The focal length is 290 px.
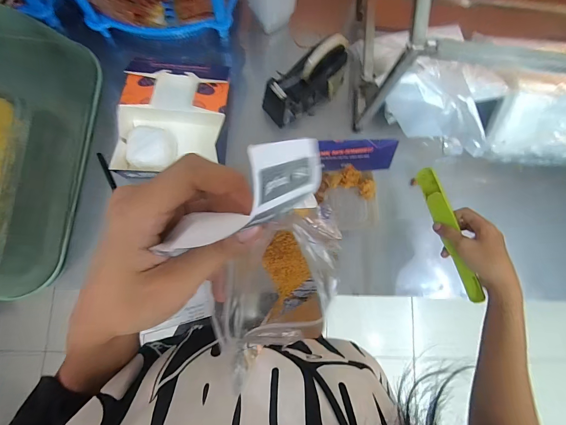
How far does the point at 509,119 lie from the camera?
532 mm

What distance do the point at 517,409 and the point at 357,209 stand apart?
320mm

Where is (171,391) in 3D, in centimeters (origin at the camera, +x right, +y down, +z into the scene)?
(-8.0, 12.9, 21.0)

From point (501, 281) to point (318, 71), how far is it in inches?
16.37

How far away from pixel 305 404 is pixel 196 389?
0.08 m

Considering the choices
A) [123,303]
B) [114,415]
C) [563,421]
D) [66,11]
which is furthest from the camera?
[563,421]

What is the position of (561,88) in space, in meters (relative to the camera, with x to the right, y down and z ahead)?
(0.488, -0.216, 0.512)

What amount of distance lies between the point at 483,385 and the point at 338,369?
23.1cm

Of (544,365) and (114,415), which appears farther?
(544,365)

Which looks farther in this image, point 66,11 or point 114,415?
point 66,11

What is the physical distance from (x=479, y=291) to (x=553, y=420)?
167.6 centimetres

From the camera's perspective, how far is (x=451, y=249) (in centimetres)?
43.1

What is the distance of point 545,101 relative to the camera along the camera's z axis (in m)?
0.52

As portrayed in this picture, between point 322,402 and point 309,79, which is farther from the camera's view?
point 309,79

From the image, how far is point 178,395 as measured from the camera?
0.21 metres

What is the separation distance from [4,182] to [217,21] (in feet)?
1.46

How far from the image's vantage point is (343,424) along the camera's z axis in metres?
0.21

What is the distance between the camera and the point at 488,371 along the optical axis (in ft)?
1.18

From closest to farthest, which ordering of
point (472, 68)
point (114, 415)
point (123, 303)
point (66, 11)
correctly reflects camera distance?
1. point (123, 303)
2. point (114, 415)
3. point (472, 68)
4. point (66, 11)

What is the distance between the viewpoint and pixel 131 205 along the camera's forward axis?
13.7 cm

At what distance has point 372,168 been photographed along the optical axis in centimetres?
42.6

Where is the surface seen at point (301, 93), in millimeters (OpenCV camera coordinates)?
(33, -211, 519)

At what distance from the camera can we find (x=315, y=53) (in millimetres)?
482
